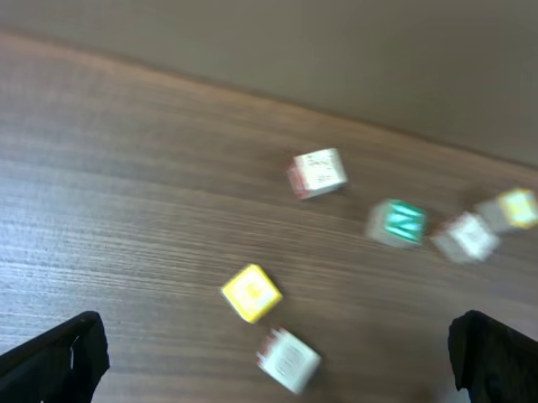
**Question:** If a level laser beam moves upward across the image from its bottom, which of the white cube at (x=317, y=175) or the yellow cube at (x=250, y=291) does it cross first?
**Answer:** The yellow cube.

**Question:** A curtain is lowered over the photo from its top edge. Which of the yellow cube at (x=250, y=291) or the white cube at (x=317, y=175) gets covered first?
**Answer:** The white cube.

